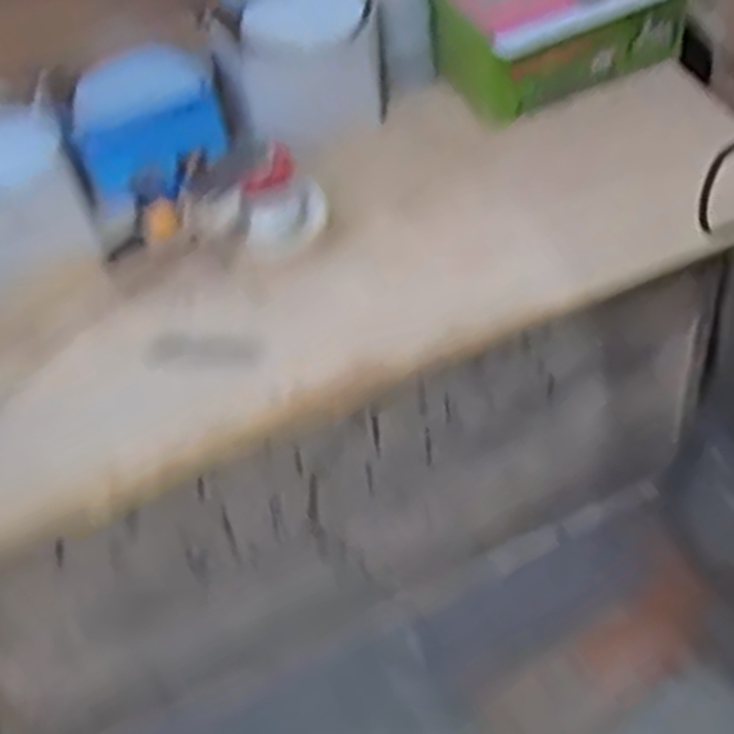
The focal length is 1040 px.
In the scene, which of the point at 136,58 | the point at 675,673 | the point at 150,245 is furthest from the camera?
the point at 675,673

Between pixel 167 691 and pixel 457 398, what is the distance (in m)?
0.45

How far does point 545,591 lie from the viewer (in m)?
1.20

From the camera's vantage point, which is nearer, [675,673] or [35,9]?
[35,9]

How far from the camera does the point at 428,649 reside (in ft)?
3.89

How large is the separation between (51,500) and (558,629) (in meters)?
0.61

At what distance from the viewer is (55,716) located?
115.5cm

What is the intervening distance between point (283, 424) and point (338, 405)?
0.05 m

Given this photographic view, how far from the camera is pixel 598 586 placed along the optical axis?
3.901 feet

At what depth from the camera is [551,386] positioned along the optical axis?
1010mm

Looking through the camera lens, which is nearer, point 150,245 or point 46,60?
point 150,245

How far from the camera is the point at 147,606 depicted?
1028 millimetres

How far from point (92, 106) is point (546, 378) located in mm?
504

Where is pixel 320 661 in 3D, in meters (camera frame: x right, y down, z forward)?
(-0.047, 0.316, 1.164)

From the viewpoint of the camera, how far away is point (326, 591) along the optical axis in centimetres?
116.7

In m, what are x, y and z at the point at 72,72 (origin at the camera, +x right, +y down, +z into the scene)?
(-0.286, -0.290, 1.021)

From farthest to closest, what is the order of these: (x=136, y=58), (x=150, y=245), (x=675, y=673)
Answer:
1. (x=675, y=673)
2. (x=136, y=58)
3. (x=150, y=245)

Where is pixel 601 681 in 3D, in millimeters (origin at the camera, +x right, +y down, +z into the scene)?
(260, 343, 1159)

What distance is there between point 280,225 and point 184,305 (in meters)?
0.11

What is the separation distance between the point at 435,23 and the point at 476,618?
65.5 centimetres

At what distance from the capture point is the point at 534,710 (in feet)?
3.80

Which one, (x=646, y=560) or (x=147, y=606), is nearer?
(x=147, y=606)

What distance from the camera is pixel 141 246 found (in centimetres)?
92.9
